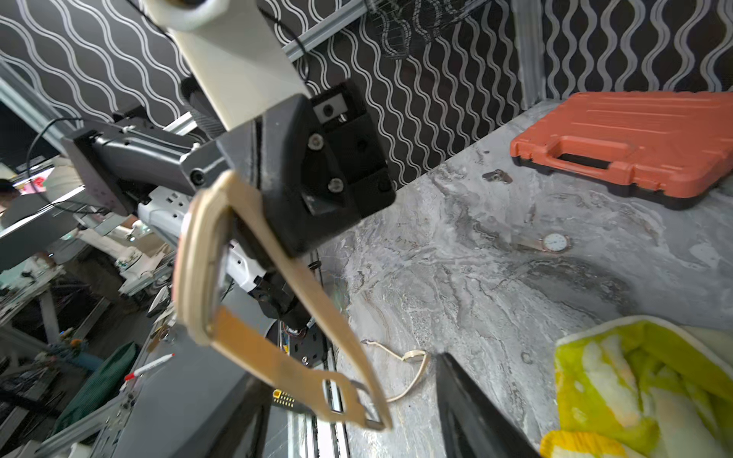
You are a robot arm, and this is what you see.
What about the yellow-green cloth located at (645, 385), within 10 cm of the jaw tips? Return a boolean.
False

